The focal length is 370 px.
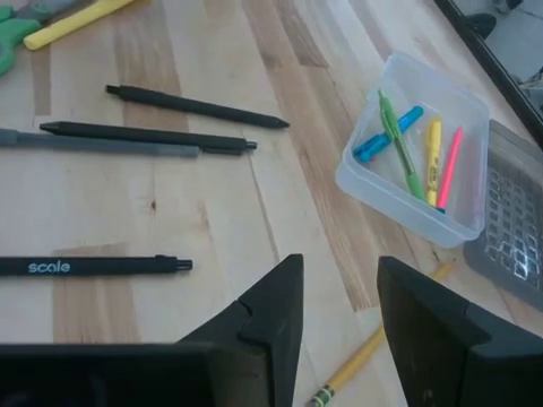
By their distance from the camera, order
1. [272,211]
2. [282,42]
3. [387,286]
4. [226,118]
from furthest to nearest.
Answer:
[282,42]
[226,118]
[272,211]
[387,286]

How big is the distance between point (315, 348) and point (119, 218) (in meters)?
0.148

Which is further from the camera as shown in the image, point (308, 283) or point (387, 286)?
point (308, 283)

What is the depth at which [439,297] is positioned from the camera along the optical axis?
2.89 inches

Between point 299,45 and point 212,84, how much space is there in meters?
0.136

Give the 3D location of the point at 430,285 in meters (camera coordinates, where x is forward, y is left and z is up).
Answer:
(0.080, -0.036, -0.019)

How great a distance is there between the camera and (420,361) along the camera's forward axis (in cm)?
7.4

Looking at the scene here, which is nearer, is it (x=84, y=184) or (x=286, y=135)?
(x=84, y=184)

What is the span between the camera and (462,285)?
300 millimetres

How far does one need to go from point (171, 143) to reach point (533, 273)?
352mm

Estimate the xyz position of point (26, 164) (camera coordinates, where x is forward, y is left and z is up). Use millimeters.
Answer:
(238, 148, 24)

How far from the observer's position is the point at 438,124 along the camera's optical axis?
0.397 meters

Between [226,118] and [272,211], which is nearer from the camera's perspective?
[272,211]

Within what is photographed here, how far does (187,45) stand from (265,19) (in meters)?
0.116

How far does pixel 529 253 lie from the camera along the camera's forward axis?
0.346 metres

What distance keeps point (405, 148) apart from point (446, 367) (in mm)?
305

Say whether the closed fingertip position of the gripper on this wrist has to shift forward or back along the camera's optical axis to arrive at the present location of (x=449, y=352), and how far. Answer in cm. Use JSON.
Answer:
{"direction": "back", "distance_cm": 4.6}

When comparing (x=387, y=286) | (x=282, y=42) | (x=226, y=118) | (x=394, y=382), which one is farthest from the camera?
(x=282, y=42)

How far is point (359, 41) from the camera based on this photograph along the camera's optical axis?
46.3 cm

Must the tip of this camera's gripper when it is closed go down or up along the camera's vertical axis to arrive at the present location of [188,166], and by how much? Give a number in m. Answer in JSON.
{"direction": "up", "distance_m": 0.046}

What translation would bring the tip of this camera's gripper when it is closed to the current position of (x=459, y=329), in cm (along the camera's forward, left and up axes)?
(-4.7, -1.1, -0.3)

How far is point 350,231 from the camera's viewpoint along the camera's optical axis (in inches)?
11.51

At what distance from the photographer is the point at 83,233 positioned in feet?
0.742

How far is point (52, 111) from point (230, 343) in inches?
10.35

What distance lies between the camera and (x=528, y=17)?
3181 mm

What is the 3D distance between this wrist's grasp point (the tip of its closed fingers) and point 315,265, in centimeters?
16.0

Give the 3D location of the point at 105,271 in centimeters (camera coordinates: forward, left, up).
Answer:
(21.4, 9.2, -3.8)
